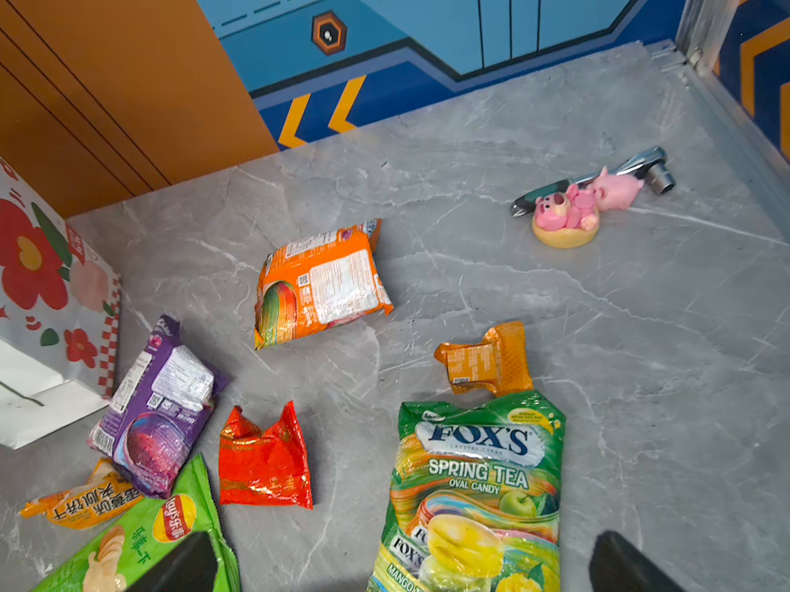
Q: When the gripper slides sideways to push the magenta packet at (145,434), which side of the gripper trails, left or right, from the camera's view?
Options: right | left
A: right
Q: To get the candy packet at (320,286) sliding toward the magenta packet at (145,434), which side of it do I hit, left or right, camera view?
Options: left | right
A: right
